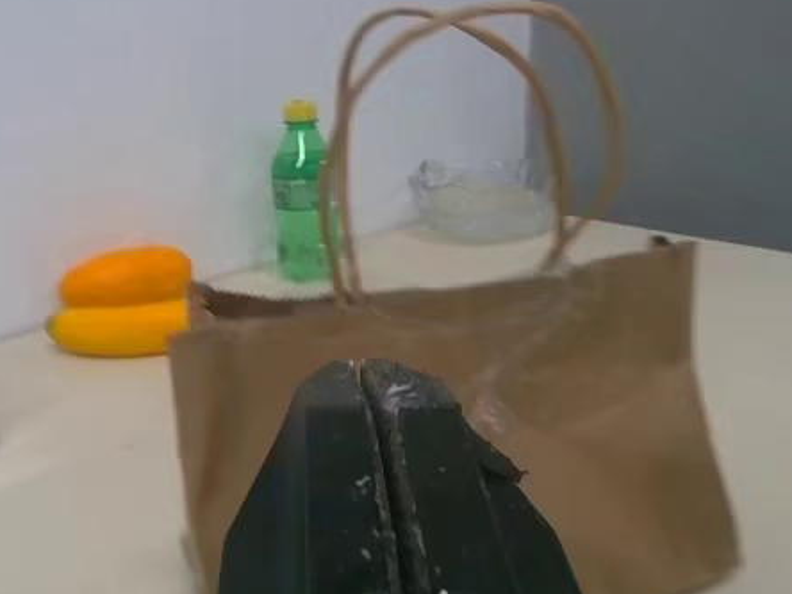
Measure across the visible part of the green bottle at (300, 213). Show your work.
Actual span: about 16.1 cm
Edge pixels: (297, 100), (302, 280)
Span in the image = sqrt((302 - 297)^2 + (280 - 100)^2) = 180 px
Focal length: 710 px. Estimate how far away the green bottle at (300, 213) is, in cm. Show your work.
Distance = focal length * actual span / span in the image = 710 * 16.1 / 180 = 63.5 cm
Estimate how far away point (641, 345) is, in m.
0.28
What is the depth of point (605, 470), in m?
0.27
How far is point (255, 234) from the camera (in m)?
0.71
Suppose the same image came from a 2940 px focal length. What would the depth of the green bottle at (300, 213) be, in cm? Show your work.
Distance = focal length * actual span / span in the image = 2940 * 16.1 / 180 = 263.0 cm
